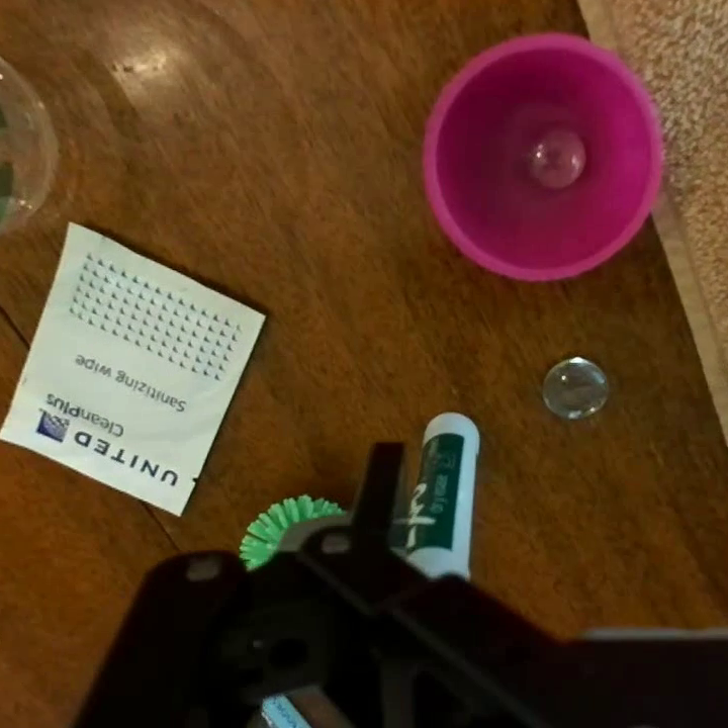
depth check: the green-labelled white marker vs the white sachet, which is farther
=> white sachet
How wide does the hand have to open to take the white sachet in m?
=> 0.065
what is distance of the pink bowl to the camera
Use m.
=> 0.207
Let me know the depth of the table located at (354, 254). Use m.
=> 0.226
